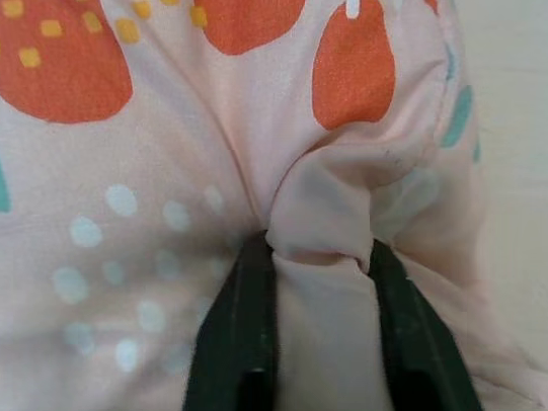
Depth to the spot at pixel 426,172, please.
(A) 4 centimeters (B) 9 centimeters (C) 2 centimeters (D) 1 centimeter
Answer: B
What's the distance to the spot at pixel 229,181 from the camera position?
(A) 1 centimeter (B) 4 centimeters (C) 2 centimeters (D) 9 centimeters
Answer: D
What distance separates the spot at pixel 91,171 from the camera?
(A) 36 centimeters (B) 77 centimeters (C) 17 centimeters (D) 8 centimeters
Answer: D
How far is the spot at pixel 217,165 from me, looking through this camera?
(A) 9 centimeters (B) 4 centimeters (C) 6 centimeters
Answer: A
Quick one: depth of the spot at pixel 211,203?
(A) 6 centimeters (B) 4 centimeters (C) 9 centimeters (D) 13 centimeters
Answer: C
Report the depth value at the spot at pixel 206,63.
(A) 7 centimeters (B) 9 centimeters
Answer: B
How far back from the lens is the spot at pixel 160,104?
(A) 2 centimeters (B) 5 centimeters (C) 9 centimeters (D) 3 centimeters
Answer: C
